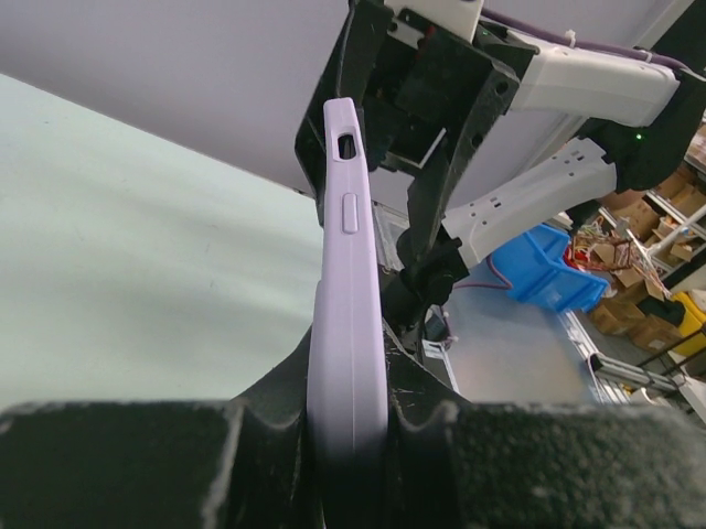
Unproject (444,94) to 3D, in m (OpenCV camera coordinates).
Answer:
(0.055, -0.110, 0.271)

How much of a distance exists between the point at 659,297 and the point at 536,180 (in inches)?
148.25

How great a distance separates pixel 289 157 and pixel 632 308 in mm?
3689

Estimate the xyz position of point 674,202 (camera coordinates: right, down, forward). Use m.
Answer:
(2.834, -0.586, 3.806)

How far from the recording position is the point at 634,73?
39.8 cm

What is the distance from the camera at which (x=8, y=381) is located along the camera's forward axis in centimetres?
31.1

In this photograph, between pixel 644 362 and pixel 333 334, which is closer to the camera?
pixel 333 334

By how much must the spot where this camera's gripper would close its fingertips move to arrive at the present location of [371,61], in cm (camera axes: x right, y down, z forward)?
(1.0, -13.3, 9.0)

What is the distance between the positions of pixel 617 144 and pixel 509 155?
393mm

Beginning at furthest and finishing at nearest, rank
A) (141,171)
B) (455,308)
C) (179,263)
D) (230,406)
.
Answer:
(455,308) → (141,171) → (179,263) → (230,406)

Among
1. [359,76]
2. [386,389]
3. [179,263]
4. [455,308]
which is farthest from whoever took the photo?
[455,308]

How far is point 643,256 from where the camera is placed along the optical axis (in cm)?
350.7

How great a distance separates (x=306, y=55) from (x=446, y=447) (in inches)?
28.99

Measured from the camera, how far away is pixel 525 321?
32.96 inches

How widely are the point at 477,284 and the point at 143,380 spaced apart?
625mm

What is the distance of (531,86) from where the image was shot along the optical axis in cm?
36.8

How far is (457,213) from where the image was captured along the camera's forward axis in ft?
1.734

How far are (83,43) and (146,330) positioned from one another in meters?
0.482

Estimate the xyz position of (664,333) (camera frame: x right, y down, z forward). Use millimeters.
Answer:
(2518, 537, 3491)

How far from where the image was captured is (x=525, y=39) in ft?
1.179

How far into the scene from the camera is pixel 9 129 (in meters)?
0.494

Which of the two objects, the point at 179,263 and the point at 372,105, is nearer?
the point at 372,105

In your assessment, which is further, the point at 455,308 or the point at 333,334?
the point at 455,308

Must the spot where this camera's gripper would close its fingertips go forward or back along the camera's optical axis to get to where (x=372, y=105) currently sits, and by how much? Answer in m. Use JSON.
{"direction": "forward", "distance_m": 0.125}

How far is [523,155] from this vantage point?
2.787ft

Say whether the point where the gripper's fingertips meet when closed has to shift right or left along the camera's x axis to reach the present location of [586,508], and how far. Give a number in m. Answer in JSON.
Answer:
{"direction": "right", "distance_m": 0.018}

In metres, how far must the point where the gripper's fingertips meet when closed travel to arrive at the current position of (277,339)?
0.343
